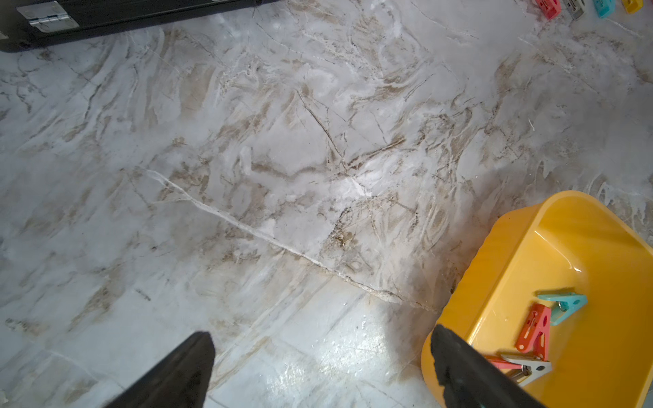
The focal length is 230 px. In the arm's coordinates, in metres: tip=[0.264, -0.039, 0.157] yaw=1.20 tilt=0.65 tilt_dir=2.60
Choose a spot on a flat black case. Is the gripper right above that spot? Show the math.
Flat black case: pixel (106, 17)
Spot straight below the gripper: (305, 288)
Gap right in the picture ≈ -0.197 m
Gap up in the picture ≈ 0.247 m
Picture right, in the arm's axes = (cos(yaw), sin(yaw)) = (cos(1.20), sin(1.20)) = (0.362, 0.932)
Picture up, in the arm's axes = (-sin(yaw), cos(yaw)) = (-0.932, 0.362)
Move = gap right × picture right + gap up × picture up = -0.197 × (0.362, 0.932) + 0.247 × (-0.932, 0.362) = (-0.302, -0.094) m
Target = tip + move = (0.264, -0.039) + (-0.302, -0.094) = (-0.038, -0.133) m
Distance to move = √((-0.302)² + (-0.094)²) = 0.316 m
Lined up (within 0.02 m)? 0.316 ≥ 0.02, so no
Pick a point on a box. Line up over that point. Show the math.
Box: pixel (573, 246)
Spot straight below the gripper: (305, 288)
Gap right in the picture ≈ 0.315 m
Gap up in the picture ≈ 0.041 m
Picture right, in the arm's axes = (cos(yaw), sin(yaw)) = (cos(1.20), sin(1.20)) = (0.362, 0.932)
Picture up, in the arm's axes = (-sin(yaw), cos(yaw)) = (-0.932, 0.362)
Move = gap right × picture right + gap up × picture up = 0.315 × (0.362, 0.932) + 0.041 × (-0.932, 0.362) = (0.076, 0.308) m
Target = tip + move = (0.264, -0.039) + (0.076, 0.308) = (0.340, 0.269) m
Distance to move = √(0.076² + 0.308²) = 0.317 m
Lined up before moving (within 0.02 m)? 0.317 ≥ 0.02, so no
